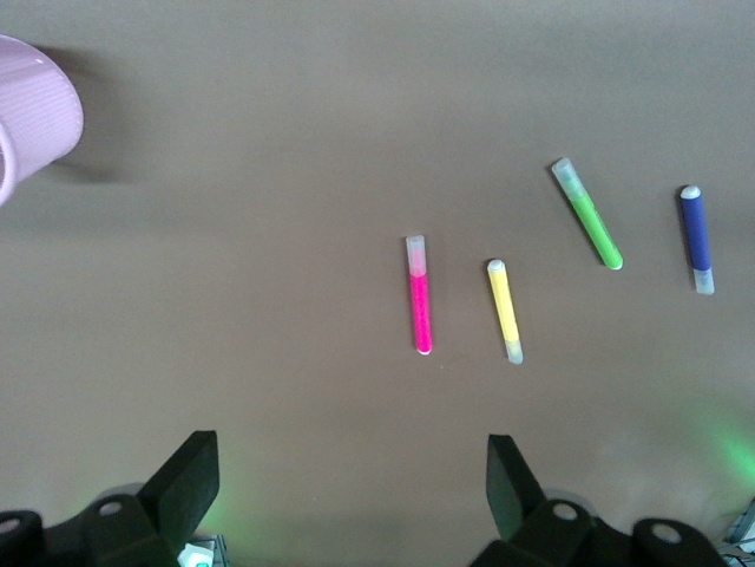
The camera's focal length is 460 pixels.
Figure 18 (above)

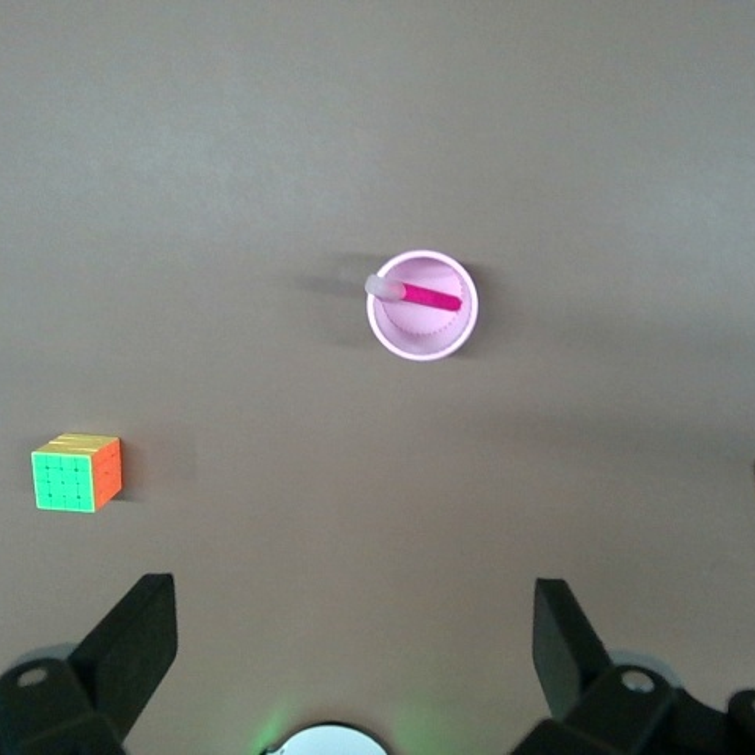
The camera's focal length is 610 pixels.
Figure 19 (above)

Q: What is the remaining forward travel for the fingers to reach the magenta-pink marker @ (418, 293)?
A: Approximately 0.377 metres.
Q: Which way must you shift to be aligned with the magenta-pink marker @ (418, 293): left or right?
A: Right.
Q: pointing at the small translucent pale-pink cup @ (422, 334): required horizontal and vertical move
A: 0.038 metres right, 0.073 metres up.
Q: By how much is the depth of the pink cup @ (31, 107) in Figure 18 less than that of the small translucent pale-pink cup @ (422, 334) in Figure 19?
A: 0.331 metres.
